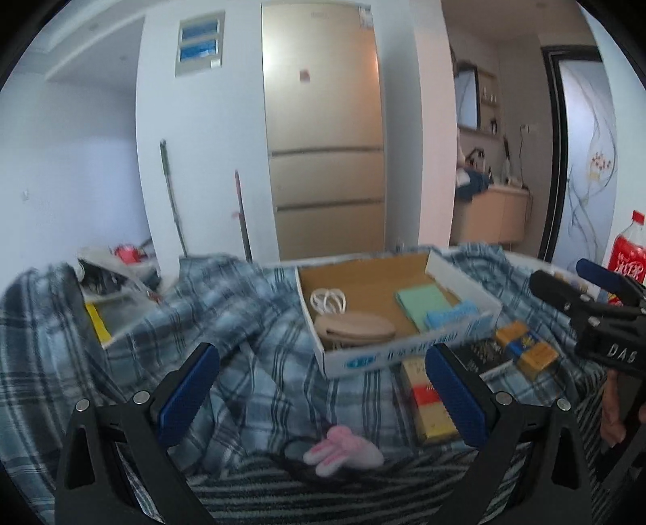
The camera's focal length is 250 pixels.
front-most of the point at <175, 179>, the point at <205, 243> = point at <175, 179>
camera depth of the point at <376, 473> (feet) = 0.4
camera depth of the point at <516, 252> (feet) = 5.4
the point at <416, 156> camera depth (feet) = 3.9
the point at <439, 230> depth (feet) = 4.4
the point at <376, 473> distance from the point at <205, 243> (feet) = 5.6
